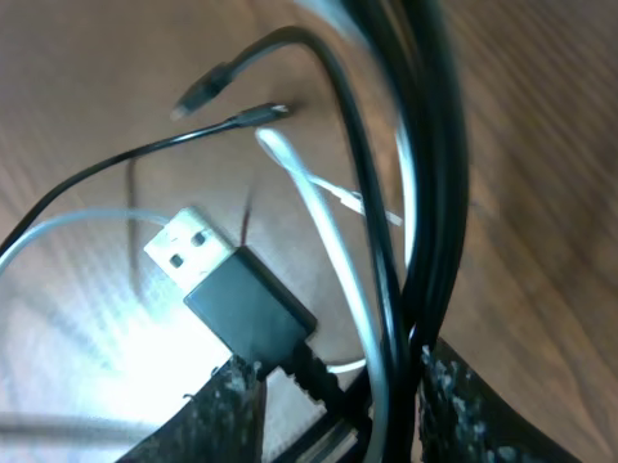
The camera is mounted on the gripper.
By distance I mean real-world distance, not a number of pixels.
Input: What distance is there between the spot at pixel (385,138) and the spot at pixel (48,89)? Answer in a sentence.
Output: The actual distance between the spot at pixel (385,138) and the spot at pixel (48,89) is close to 0.21 meters.
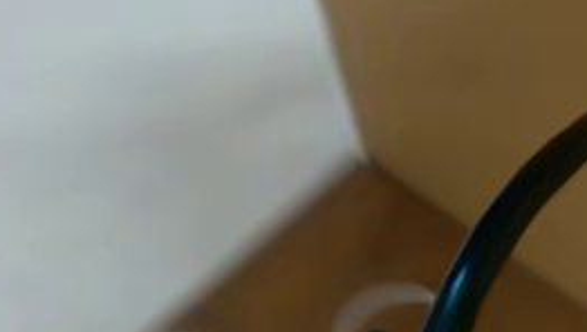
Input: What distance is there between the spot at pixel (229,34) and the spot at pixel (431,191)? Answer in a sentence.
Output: The actual distance between the spot at pixel (229,34) and the spot at pixel (431,191) is close to 0.23 meters.
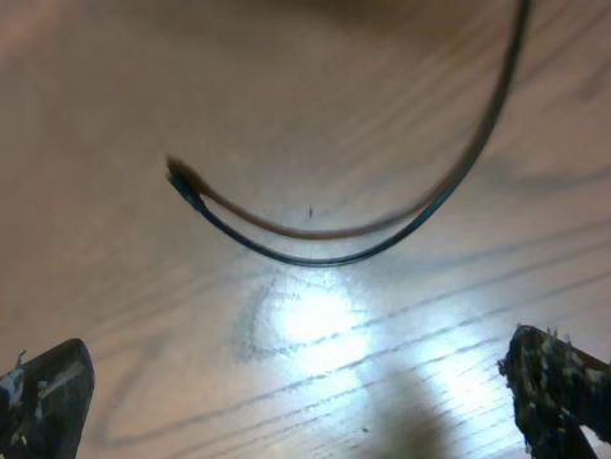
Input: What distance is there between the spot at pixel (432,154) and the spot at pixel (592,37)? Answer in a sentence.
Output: The actual distance between the spot at pixel (432,154) and the spot at pixel (592,37) is close to 0.09 meters.
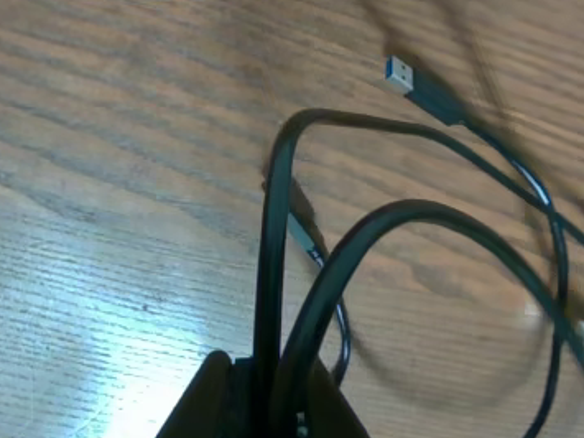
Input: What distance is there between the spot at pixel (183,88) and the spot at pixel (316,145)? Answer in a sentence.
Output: The actual distance between the spot at pixel (183,88) and the spot at pixel (316,145) is close to 0.06 meters.
